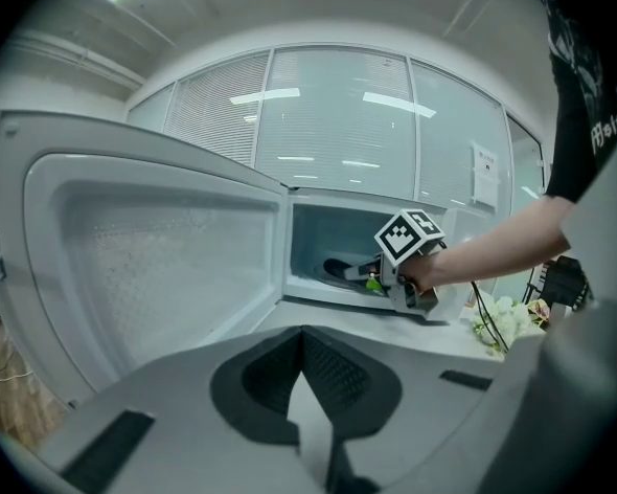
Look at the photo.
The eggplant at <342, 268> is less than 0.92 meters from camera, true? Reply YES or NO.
YES
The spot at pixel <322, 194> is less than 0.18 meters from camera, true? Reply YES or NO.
NO
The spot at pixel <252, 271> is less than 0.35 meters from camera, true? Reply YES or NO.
YES
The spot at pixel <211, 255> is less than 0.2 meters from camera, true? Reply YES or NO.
YES
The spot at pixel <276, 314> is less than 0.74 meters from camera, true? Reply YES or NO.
YES
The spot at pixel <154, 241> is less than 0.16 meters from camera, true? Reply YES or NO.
YES
